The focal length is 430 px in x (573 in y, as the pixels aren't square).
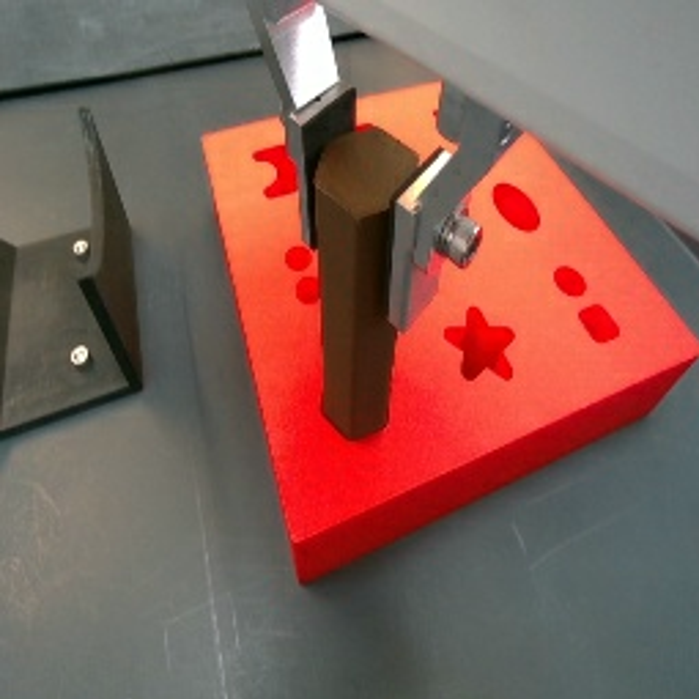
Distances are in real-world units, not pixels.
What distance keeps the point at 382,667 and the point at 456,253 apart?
0.154 metres

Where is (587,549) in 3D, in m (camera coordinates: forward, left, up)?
(0.225, -0.126, -0.079)

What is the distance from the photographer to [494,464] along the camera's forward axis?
8.24 inches

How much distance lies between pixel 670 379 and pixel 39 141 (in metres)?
0.491

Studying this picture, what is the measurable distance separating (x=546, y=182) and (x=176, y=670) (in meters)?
0.303

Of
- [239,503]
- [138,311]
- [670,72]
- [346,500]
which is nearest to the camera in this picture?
[670,72]

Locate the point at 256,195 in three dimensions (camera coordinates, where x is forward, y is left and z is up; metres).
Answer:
(0.270, 0.059, 0.073)

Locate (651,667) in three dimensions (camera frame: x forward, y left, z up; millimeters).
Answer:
(201, -141, -112)

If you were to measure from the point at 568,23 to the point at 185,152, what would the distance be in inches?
14.40

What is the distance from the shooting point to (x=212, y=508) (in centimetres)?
22.6

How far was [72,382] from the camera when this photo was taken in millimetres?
250

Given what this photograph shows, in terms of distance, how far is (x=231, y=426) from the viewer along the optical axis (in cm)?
24.9

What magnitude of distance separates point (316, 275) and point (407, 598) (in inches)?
5.34

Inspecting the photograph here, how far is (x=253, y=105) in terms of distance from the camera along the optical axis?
40.6 cm

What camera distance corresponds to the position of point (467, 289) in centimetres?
24.1

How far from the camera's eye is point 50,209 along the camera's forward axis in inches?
12.89

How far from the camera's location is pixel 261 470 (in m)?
0.238

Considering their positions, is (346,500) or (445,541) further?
(445,541)

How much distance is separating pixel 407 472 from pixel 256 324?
96mm

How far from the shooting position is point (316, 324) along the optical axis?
0.734 ft

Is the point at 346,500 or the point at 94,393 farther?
the point at 94,393

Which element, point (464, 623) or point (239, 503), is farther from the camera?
point (239, 503)

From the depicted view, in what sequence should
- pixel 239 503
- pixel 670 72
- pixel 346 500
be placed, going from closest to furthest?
pixel 670 72, pixel 346 500, pixel 239 503
